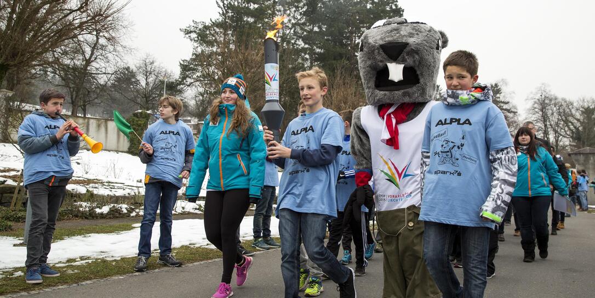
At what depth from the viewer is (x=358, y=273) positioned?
6051 mm

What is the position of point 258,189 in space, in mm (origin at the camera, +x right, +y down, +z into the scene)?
(-362, 380, 4523)

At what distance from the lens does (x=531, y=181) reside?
24.3 ft

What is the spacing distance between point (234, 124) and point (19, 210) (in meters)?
7.88

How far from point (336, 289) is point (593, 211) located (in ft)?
85.0

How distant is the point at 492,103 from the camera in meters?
3.41

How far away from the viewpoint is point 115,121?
6.46 m

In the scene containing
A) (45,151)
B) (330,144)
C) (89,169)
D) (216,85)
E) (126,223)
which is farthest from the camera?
(216,85)

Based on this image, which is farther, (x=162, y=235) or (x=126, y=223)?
(x=126, y=223)

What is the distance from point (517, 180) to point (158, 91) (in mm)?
43228

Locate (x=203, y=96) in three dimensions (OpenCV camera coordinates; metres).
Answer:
(-6.16, -3.45, 31.61)

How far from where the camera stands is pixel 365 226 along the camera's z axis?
6.12 meters

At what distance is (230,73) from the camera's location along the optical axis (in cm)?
2414

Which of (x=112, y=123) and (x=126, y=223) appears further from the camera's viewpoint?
(x=112, y=123)

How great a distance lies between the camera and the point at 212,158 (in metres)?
4.75

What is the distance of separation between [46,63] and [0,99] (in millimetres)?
3244

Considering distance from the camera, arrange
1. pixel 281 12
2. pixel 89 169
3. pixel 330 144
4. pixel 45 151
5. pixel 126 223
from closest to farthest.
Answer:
pixel 330 144, pixel 45 151, pixel 126 223, pixel 89 169, pixel 281 12

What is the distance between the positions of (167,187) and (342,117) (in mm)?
2629

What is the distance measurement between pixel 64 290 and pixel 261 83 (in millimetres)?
21402

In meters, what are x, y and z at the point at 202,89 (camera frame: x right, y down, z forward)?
(-6.27, -3.93, 32.03)

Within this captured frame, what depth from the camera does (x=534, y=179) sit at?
24.3 ft

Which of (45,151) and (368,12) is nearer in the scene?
(45,151)

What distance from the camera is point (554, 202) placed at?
9.21m
